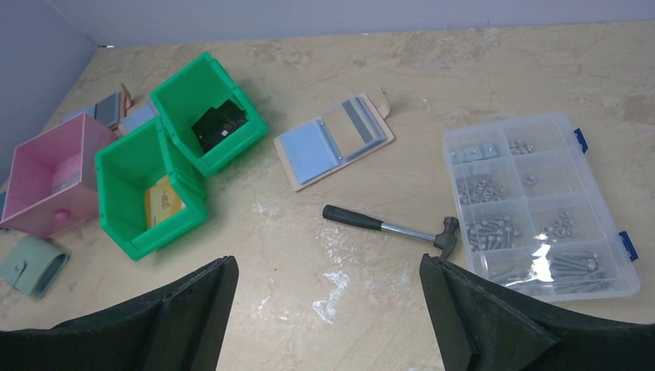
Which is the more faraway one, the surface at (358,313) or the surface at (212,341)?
the surface at (358,313)
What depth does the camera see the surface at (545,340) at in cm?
about 6.2 cm
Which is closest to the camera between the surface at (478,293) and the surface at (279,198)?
the surface at (478,293)
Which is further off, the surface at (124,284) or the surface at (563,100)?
the surface at (124,284)
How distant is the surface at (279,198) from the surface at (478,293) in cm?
about 40.7 cm
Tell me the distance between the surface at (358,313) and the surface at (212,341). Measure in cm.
about 28.9 cm
